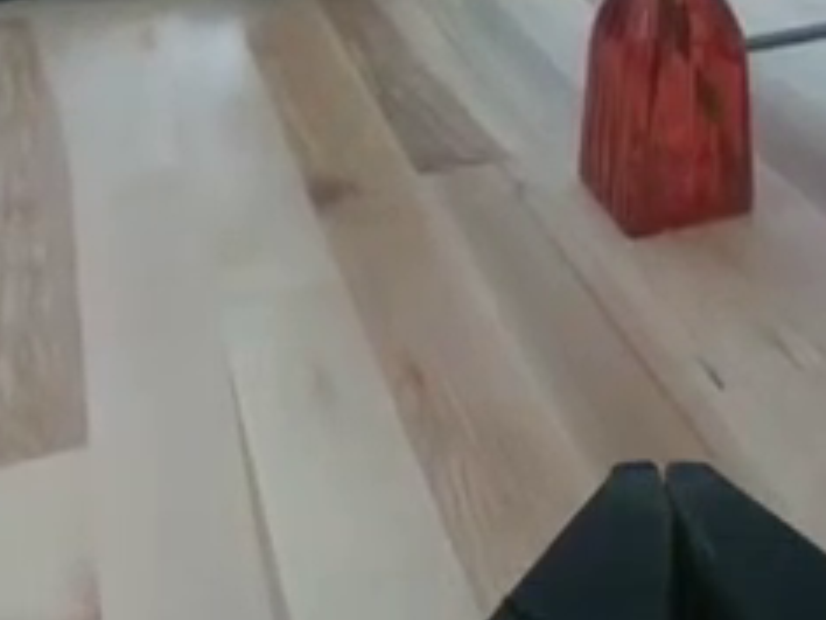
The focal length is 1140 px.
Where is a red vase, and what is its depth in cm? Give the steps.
Pixel: (670, 75)
Opposite edges: (589, 64), (747, 64)
Apparent size = 747 - 589 = 158 px
Physical size: about 5.5 cm
Distance = focal length * physical size / apparent size = 1140 * 5.5 / 158 = 39.7 cm
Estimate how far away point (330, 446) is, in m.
0.33
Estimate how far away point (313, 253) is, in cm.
41.1
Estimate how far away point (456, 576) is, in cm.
28.7
